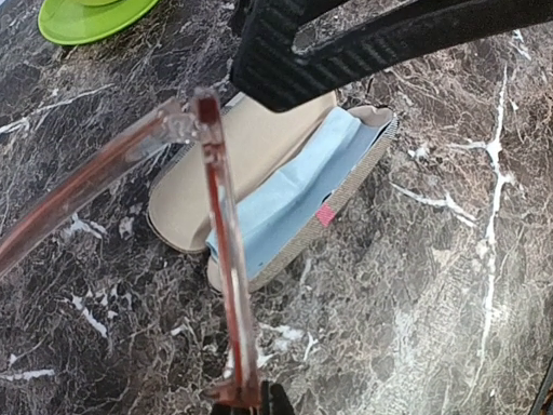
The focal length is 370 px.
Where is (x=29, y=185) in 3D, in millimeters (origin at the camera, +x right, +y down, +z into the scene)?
(-205, -18, 262)

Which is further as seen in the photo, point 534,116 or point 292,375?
point 534,116

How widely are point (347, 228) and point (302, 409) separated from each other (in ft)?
0.401

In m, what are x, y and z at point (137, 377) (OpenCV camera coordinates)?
(-0.091, 0.114, 0.218)

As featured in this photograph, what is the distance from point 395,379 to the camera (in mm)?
216

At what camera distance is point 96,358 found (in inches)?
8.70

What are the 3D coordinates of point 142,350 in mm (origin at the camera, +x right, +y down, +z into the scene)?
(-88, 96, 224)

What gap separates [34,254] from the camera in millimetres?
244

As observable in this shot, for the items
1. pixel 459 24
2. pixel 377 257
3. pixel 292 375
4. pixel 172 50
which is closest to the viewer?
pixel 459 24

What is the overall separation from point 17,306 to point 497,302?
1.174 ft

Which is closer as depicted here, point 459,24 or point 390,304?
point 459,24

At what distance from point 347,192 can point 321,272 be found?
0.204 feet

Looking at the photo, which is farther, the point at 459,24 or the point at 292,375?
the point at 292,375

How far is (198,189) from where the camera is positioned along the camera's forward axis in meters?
0.222

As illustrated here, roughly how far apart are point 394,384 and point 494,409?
8.3 cm

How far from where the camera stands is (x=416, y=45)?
71 mm

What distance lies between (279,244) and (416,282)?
0.334ft

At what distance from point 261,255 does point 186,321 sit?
0.069m

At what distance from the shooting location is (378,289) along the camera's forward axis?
0.770 feet

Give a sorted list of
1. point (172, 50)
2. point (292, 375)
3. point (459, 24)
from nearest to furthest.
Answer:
point (459, 24) → point (292, 375) → point (172, 50)

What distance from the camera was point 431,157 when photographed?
0.862 ft

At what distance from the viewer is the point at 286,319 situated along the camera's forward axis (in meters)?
0.230

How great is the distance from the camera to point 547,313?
0.223m
